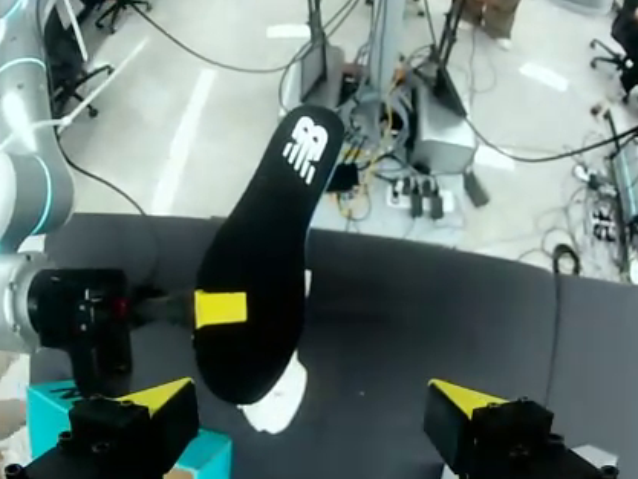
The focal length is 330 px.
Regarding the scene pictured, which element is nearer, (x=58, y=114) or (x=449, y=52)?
(x=449, y=52)

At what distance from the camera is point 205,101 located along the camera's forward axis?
1650mm

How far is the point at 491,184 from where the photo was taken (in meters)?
1.372

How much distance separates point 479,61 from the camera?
62.90 inches

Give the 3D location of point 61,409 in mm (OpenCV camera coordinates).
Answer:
(-439, 279, 360)

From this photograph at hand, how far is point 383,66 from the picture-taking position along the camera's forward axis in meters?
0.919

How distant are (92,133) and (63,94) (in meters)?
0.495

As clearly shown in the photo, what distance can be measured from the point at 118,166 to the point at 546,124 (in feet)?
8.176

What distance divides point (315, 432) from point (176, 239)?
0.443 meters

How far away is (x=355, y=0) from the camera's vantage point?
6.006ft

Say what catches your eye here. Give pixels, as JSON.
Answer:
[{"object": "insole", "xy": [260, 271]}]

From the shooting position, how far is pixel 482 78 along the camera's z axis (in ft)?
5.113

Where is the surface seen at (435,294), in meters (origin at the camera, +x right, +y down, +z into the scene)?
(0.202, 0.093, 0.529)

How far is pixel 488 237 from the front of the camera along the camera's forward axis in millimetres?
1303

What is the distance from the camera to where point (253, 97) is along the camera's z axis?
63.93 inches

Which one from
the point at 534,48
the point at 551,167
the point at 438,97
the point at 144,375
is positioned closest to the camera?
the point at 144,375

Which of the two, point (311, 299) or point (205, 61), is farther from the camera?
point (205, 61)

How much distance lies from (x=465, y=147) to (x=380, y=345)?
0.894 metres
